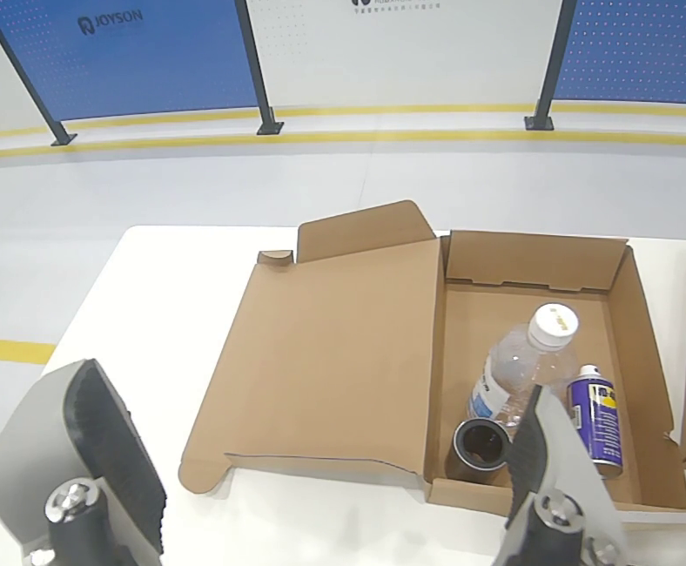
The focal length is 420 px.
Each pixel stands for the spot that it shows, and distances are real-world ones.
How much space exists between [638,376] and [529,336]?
21.1cm

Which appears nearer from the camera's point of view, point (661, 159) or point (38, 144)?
point (661, 159)

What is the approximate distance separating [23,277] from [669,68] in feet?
10.607

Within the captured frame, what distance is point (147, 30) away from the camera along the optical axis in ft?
7.883

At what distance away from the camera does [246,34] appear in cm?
234.7

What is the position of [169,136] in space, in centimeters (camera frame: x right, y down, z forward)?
(-107.6, -90.5, 270.9)

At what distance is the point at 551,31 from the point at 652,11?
41.8 cm

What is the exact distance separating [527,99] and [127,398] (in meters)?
2.491

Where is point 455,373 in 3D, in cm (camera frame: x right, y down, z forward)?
(13.2, 10.5, 48.1)

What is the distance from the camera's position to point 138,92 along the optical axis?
2673mm

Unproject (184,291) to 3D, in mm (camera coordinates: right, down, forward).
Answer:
(-235, 11, 618)

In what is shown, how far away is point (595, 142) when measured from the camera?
7.262ft

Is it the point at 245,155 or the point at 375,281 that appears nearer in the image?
the point at 375,281

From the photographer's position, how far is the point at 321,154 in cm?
236.6

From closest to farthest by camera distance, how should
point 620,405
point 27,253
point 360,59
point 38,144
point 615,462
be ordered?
point 615,462, point 620,405, point 27,253, point 360,59, point 38,144

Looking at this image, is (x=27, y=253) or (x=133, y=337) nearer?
(x=133, y=337)

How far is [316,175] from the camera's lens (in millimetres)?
2239

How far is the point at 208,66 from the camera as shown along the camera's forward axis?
2505mm

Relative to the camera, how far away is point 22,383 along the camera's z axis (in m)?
1.469

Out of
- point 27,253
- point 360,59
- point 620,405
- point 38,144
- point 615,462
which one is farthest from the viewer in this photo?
point 38,144

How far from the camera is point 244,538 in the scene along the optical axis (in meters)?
0.374

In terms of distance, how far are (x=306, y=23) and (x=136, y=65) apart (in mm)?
1053

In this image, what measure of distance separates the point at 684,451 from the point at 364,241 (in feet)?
1.376
